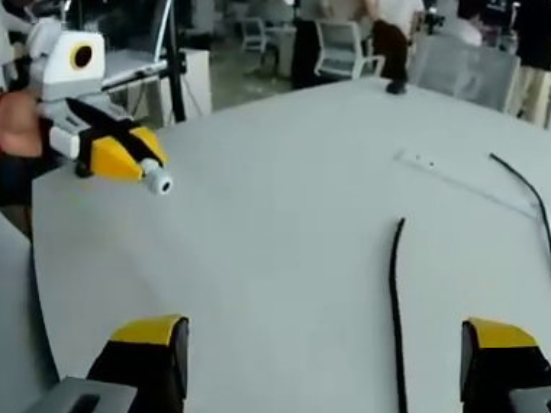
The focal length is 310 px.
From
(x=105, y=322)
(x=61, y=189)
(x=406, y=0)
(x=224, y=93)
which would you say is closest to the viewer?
(x=105, y=322)

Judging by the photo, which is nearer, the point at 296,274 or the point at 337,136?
the point at 296,274

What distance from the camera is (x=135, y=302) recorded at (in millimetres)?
276

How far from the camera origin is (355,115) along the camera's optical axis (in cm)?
70.4

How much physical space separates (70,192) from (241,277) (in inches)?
14.10

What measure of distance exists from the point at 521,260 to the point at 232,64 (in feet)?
16.309

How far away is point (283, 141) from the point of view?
0.580 m

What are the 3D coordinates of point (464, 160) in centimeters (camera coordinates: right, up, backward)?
(35.8, 8.3, -50.2)

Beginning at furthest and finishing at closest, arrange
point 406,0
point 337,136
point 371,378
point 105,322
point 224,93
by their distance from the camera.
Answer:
point 224,93
point 406,0
point 337,136
point 105,322
point 371,378

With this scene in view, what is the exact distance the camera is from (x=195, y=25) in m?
4.570

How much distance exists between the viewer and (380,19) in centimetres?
237.4

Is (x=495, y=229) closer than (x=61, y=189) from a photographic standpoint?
Yes

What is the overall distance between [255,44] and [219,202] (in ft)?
15.585

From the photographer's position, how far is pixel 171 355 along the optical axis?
3.18 inches

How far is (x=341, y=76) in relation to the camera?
2.539m

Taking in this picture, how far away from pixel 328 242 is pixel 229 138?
1.132ft

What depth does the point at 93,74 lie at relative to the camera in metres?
0.245

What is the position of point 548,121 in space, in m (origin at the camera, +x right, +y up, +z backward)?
(2.661, 0.778, -2.042)

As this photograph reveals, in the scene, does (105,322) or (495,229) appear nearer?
(105,322)

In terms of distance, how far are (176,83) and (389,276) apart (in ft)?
2.308

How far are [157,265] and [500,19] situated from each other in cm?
344.6

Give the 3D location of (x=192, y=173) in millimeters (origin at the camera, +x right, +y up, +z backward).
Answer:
(-135, 51, -484)

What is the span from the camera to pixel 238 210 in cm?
40.0
